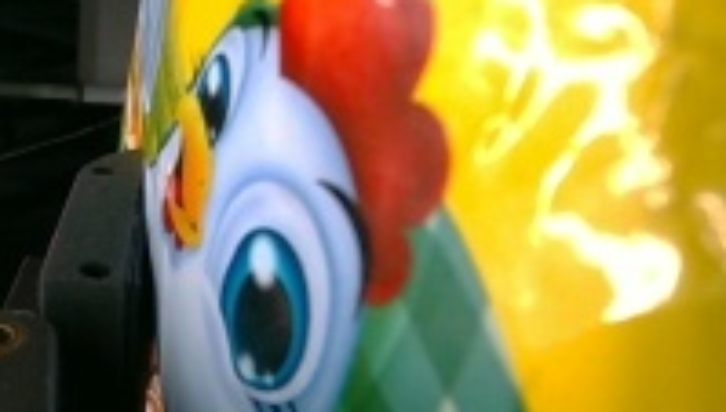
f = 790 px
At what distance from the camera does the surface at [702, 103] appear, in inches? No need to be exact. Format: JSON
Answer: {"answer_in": 2}
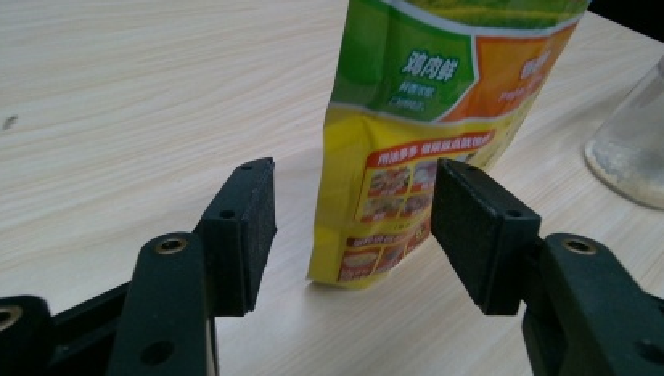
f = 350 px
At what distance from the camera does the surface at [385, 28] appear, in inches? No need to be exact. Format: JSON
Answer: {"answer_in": 3}
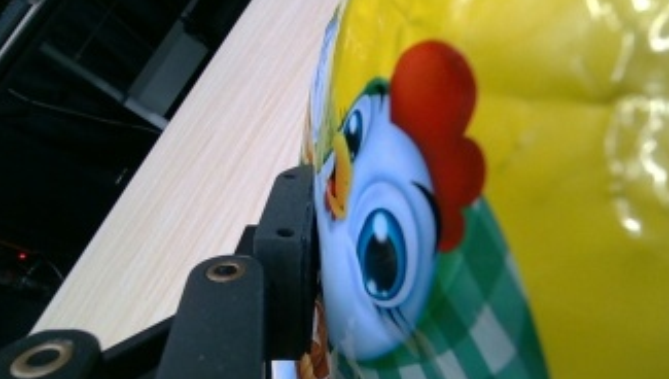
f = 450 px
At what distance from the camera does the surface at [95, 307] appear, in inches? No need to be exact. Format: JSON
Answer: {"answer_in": 16}
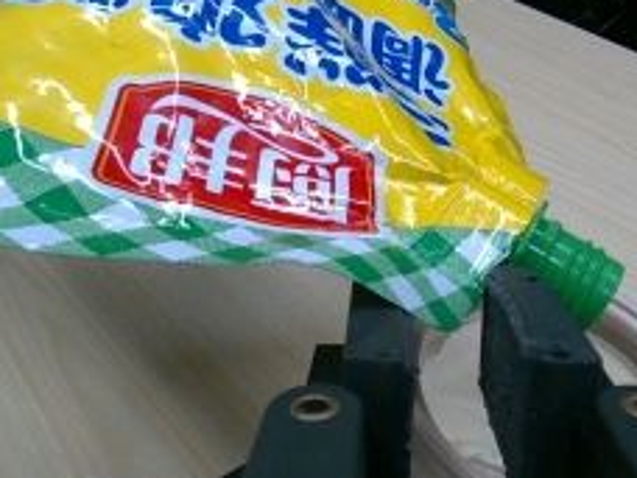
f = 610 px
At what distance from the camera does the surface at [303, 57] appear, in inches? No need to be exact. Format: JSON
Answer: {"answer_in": 4}
